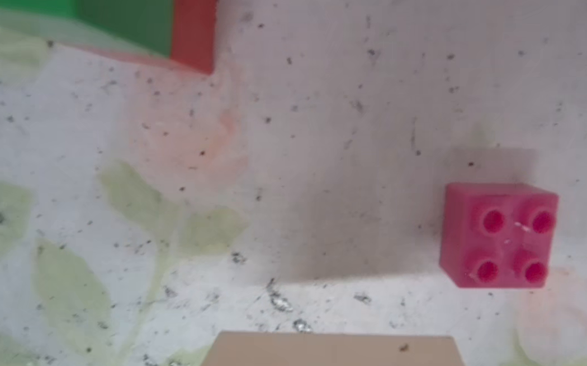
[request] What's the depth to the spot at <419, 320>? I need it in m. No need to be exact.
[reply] 0.14 m
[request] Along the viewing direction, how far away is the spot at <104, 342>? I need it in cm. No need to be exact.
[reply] 15 cm
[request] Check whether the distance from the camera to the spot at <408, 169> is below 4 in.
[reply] no
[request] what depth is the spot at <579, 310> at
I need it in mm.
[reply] 140 mm
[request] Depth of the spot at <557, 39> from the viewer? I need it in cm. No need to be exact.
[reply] 13 cm
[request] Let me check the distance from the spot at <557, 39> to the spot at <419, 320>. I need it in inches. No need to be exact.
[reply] 4 in
